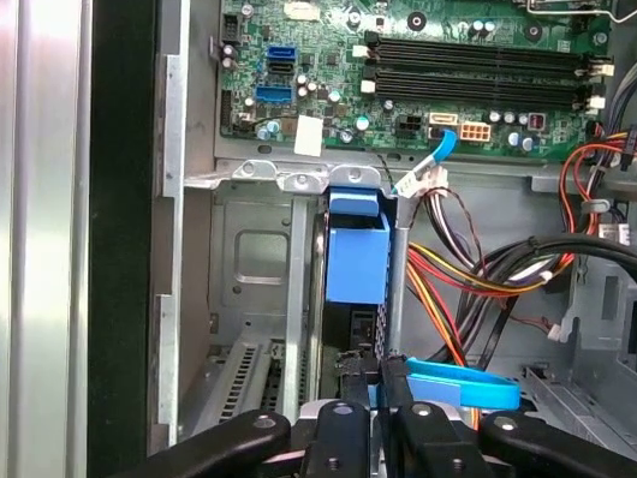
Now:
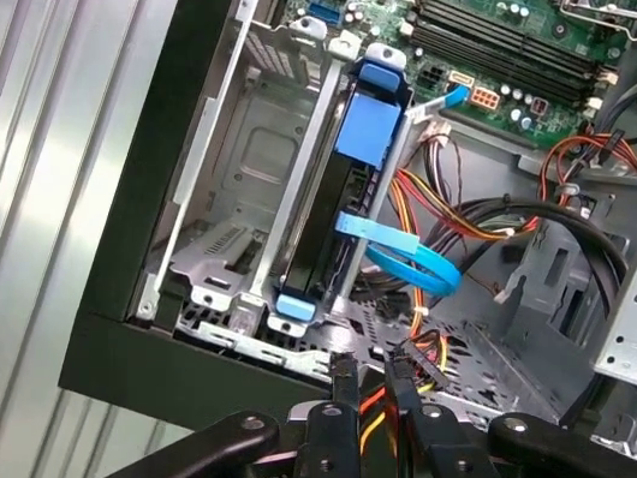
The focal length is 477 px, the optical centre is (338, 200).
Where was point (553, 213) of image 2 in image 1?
[590, 247]
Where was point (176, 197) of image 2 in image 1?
[159, 417]
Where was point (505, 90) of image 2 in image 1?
[494, 117]
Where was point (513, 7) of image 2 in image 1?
[476, 24]
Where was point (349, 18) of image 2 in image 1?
[302, 92]
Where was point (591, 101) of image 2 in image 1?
[592, 101]
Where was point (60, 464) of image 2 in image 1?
out of view
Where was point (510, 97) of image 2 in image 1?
[502, 122]
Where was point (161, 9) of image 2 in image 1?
hidden
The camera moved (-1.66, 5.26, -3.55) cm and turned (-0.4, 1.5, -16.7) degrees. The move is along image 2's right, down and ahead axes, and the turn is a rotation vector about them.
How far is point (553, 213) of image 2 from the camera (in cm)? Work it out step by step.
Same point in image 1: (590, 247)
Lens distortion: small
Without the rotation = (590, 247) rotated by (0.4, -1.5, 16.7) degrees = (551, 311)
Shift in y = 311 − 213 = 98 px
Pixels from centre = 311 − 200 = 111 px
Depth = (focal length × move down − pixels from centre × move ahead) ÷ shift = (477 × 5.26 − 111 × (-3.55)) ÷ 98 = (2509.02 − (-394.05)) ÷ 98 = 2903.07 ÷ 98 = 29.6 cm
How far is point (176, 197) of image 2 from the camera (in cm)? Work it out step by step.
Same point in image 1: (159, 417)
Lens distortion: small
Without the rotation = (159, 417) rotated by (0.4, -1.5, 16.7) degrees = (90, 353)
Shift in y = 353 − 197 = 156 px
Pixels from centre = 353 − 200 = 153 px
Depth = (focal length × move down − pixels from centre × move ahead) ÷ shift = (477 × 5.26 − 153 × (-3.55)) ÷ 156 = (2509.02 − (-543.15)) ÷ 156 = 3052.17 ÷ 156 = 19.6 cm
